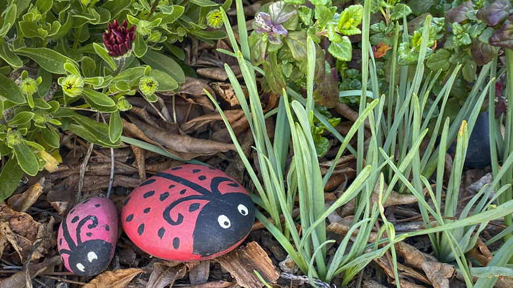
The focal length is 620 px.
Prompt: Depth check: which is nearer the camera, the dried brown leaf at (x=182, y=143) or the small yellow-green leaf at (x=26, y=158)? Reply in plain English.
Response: The small yellow-green leaf, by the look of it.

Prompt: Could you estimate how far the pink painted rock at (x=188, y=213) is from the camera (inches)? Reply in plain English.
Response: I'd say 19.7 inches.

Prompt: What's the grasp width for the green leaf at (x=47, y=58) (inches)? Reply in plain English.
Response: Close to 0.6 inches.

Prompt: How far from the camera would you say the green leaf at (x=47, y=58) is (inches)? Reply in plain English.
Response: 19.0 inches, roughly.

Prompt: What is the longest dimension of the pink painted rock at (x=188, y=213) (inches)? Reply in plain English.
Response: That's around 4.3 inches.

